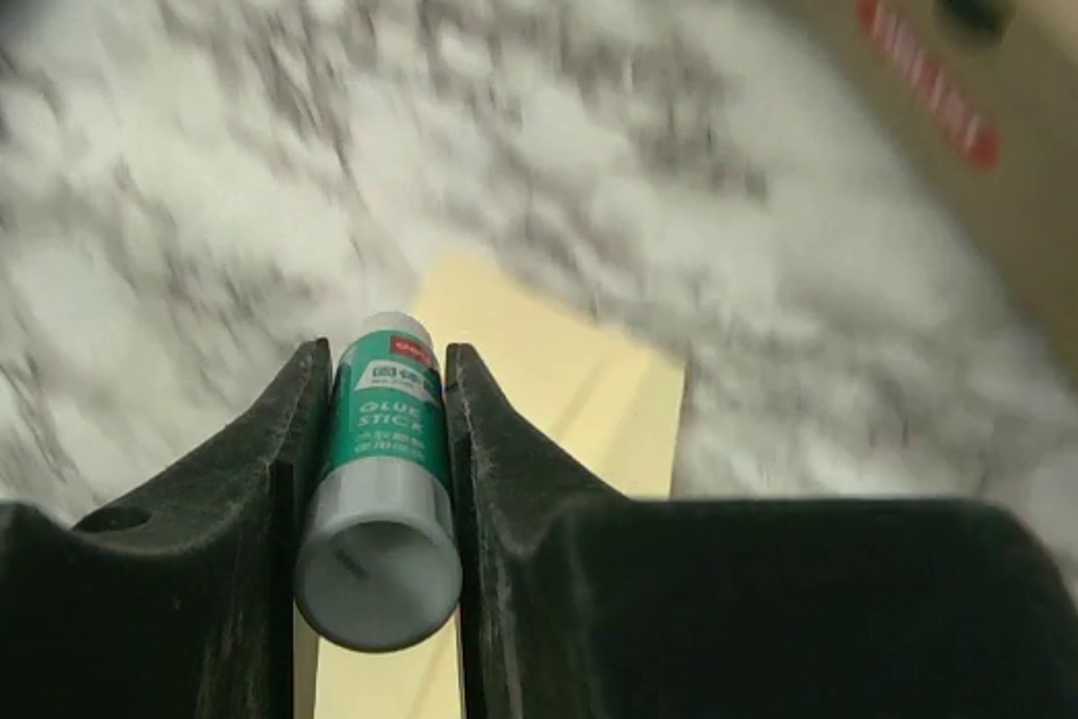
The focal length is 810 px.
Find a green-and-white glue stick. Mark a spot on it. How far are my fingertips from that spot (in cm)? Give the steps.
Where the fingertips would meet: at (398, 362), depth ≈ 14.9 cm
Green-and-white glue stick: at (383, 465), depth ≈ 10.4 cm
Ahead = object depth - fingertip depth = 10.4 - 14.9 = -4.5 cm
Right of the fingertips ≈ 0.0 cm
Down from the fingertips ≈ 0.7 cm
Straight-line distance = √(ahead² + right² + down²) = √((-4.5)² + 0.0² + 0.7²) = 4.6 cm
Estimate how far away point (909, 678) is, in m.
0.029
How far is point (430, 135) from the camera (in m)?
0.414
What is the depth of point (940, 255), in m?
0.339
